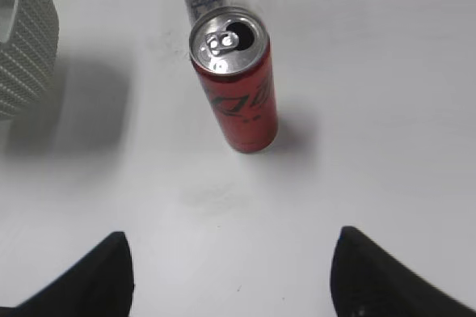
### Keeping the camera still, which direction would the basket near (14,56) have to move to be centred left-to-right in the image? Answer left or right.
right

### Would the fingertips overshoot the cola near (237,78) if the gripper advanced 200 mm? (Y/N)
Y

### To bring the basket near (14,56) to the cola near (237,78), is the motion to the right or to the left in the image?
right

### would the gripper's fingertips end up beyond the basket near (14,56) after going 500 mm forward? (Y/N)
Y

